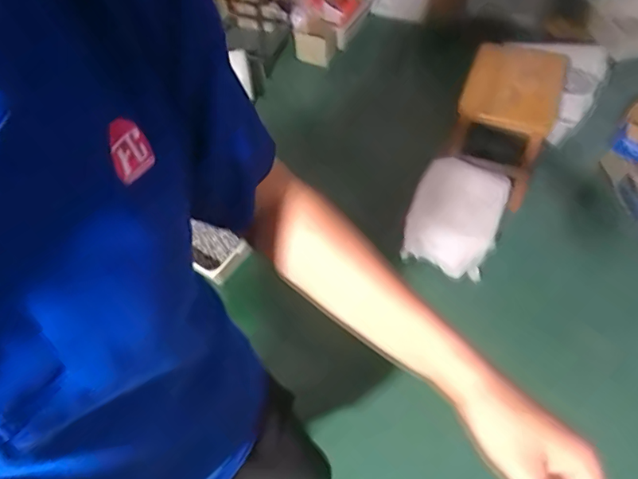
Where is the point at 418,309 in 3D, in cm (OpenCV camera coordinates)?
(7.1, 5.1, 36.2)

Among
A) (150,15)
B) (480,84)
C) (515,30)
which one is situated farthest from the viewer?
(515,30)

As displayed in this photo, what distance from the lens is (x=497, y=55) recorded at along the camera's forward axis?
1463 millimetres

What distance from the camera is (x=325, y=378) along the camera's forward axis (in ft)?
4.177

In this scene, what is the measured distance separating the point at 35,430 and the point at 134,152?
0.131 meters

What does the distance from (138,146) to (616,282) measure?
1819 millimetres

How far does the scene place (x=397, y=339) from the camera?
0.370 m

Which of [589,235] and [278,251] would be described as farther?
[589,235]

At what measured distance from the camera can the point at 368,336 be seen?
1.273 ft

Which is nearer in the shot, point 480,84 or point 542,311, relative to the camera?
point 480,84

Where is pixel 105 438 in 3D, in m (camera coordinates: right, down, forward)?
(-0.113, 0.105, 0.266)

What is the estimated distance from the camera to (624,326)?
1.693 m

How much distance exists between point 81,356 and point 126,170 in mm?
87

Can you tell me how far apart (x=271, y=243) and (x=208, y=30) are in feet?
0.578

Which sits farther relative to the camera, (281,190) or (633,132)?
(633,132)

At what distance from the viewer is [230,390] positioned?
49.4cm

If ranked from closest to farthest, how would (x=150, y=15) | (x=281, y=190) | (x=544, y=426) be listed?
(x=150, y=15), (x=544, y=426), (x=281, y=190)

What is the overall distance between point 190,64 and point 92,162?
0.262ft

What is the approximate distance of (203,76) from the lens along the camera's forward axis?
275 mm

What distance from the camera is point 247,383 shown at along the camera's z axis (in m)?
0.539

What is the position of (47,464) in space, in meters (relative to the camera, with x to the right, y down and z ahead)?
(-0.123, 0.102, 0.228)

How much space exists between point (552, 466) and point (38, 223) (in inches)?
12.70

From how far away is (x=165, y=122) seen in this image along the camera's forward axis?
262 millimetres
